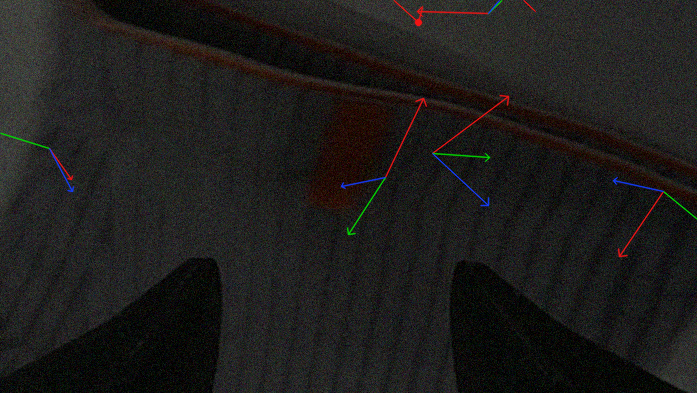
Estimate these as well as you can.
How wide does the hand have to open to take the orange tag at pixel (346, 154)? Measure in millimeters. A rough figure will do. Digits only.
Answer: 13
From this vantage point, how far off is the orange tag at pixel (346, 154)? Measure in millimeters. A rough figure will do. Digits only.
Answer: 180
